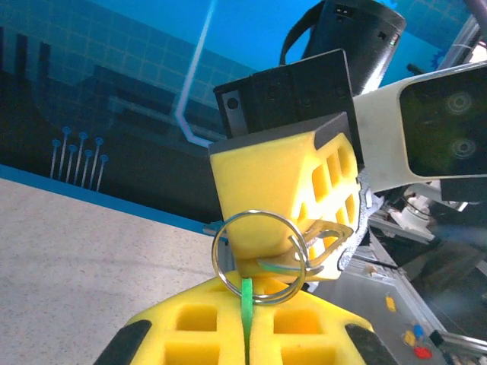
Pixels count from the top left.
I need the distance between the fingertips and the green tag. 0.019 meters
